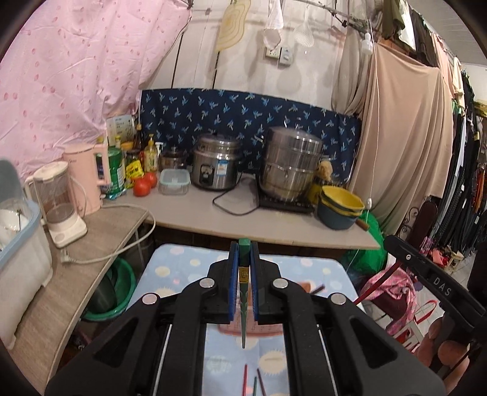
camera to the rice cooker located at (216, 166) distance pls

Roughly 87.0 cm.

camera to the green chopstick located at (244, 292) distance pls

Roughly 11.9 cm.

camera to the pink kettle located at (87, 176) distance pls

Roughly 48.8 cm.

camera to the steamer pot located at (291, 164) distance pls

Roughly 78.4 cm.

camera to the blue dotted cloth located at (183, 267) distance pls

Roughly 52.6 cm.

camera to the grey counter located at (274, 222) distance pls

Roughly 78.7 cm.

